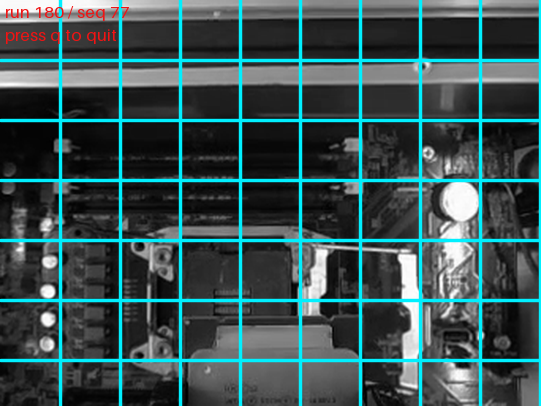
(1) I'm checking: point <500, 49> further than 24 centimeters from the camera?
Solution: nope
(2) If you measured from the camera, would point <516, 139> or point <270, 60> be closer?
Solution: Point <270, 60> is in front.
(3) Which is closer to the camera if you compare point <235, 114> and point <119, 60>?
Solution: Point <119, 60>, I think.
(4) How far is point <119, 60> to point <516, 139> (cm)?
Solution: Approximately 22.8 centimeters.
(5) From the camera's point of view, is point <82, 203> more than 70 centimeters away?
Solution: nope
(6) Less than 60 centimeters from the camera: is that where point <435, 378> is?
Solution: yep
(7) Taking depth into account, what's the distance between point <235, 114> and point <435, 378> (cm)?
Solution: Roughly 16.5 centimeters.
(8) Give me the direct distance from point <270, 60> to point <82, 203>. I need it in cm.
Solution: roughly 17.8 centimeters
